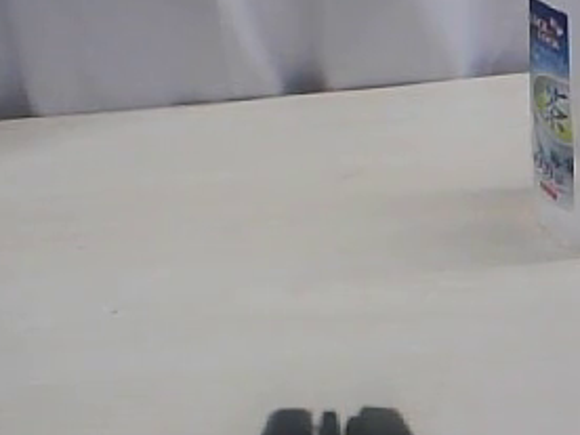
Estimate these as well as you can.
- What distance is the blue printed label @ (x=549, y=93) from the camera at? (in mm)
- Roughly 465 millimeters.
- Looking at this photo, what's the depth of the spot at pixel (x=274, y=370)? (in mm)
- Somewhere near 445 millimeters.
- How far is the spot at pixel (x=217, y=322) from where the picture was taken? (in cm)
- Roughly 48.1 centimeters from the viewpoint.
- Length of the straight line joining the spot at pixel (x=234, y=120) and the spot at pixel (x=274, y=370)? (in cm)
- Close to 25.8 centimeters.
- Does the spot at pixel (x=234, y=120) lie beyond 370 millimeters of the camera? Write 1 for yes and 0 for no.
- 1
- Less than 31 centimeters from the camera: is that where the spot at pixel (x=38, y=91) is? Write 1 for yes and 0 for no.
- 0
